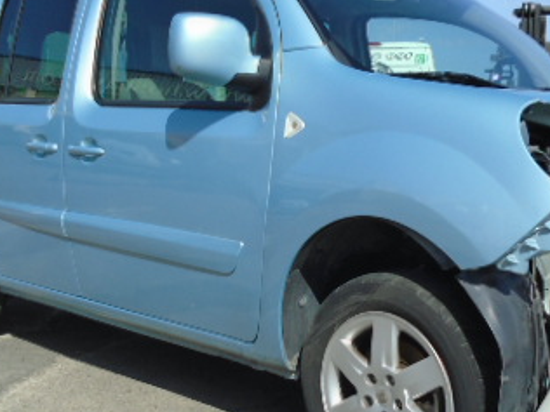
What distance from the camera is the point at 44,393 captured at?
4.39 meters

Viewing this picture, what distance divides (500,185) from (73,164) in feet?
7.11

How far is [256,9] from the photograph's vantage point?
353cm

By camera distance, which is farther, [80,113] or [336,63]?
[80,113]

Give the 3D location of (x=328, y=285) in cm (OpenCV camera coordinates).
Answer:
(20, 30, 340)

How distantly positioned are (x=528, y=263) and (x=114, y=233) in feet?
6.28

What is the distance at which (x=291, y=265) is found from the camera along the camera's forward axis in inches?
129

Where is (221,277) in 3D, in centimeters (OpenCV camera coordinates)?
(-20, 28, 351)

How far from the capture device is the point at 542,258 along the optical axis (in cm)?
285

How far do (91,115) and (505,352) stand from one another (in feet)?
7.21

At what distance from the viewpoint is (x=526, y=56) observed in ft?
13.5

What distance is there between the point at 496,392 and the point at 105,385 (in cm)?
232

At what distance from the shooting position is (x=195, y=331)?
12.1 ft

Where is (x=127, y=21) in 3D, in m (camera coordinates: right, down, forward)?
(-0.65, -0.82, 4.09)

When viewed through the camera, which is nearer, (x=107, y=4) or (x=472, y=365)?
(x=472, y=365)

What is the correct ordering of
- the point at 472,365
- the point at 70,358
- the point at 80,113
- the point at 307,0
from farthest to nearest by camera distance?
the point at 70,358
the point at 80,113
the point at 307,0
the point at 472,365

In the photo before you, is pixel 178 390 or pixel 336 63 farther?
pixel 178 390

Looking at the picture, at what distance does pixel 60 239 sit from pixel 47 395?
76cm

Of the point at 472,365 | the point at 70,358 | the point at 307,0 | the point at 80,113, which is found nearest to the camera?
the point at 472,365

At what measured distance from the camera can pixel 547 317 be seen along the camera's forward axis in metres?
2.90

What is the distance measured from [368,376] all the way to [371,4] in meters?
1.54

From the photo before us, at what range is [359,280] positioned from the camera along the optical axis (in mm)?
3116

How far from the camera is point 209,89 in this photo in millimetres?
3597
